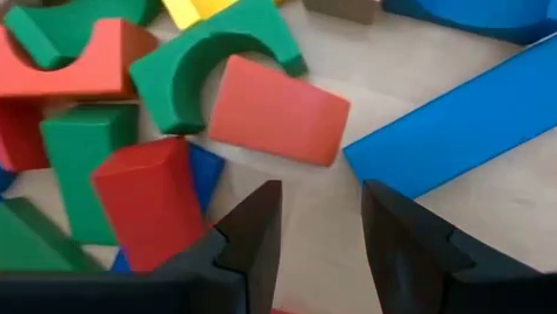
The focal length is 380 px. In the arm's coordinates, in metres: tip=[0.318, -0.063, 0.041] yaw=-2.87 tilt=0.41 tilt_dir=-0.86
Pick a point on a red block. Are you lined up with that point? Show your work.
Red block: pixel (141, 180)
Where the gripper would land: (333, 173)
Offset right in the image ≈ -0.064 m
Offset up in the image ≈ 0.000 m
Image right, in the arm's axes = (cos(yaw), sin(yaw)) = (cos(-2.87), sin(-2.87)) = (-0.963, -0.268)
Image up, in the arm's axes = (-sin(yaw), cos(yaw)) = (0.268, -0.963)
Move = offset right · image right + offset up · image up = -0.064 · (-0.963, -0.268) + 0.000 · (0.268, -0.963) = (0.062, 0.017) m
New position = tip + move = (0.318, -0.063) + (0.062, 0.017) = (0.380, -0.046) m
Distance to move = √(0.062² + 0.017²) = 0.064 m
Lined up (within 0.02 m)? 0.064 ≥ 0.02, so no
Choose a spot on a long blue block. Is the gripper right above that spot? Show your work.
Long blue block: pixel (509, 104)
Where the gripper would land: (333, 173)
Offset right in the image ≈ 0.065 m
Offset up in the image ≈ 0.028 m
Image right, in the arm's axes = (cos(yaw), sin(yaw)) = (cos(-2.87), sin(-2.87)) = (-0.963, -0.268)
Image up, in the arm's axes = (-sin(yaw), cos(yaw)) = (0.268, -0.963)
Move = offset right · image right + offset up · image up = 0.065 · (-0.963, -0.268) + 0.028 · (0.268, -0.963) = (-0.055, -0.044) m
New position = tip + move = (0.318, -0.063) + (-0.055, -0.044) = (0.263, -0.107) m
Distance to move = √((-0.055)² + (-0.044)²) = 0.070 m
Lined up (within 0.02 m)? 0.070 ≥ 0.02, so no
